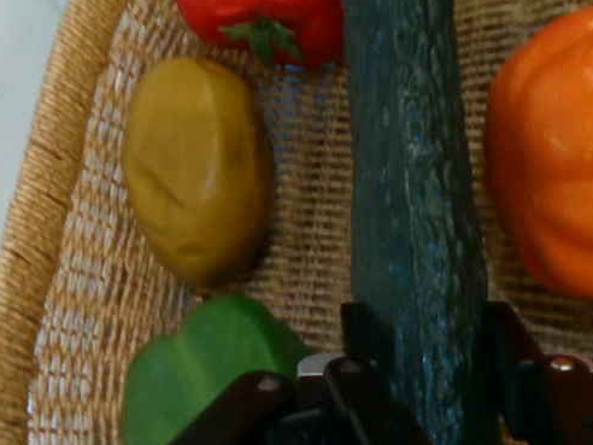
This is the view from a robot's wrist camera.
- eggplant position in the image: no eggplant in view
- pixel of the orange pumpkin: (x=588, y=146)
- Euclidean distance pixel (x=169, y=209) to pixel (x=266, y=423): 0.15 metres
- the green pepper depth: 0.23 metres
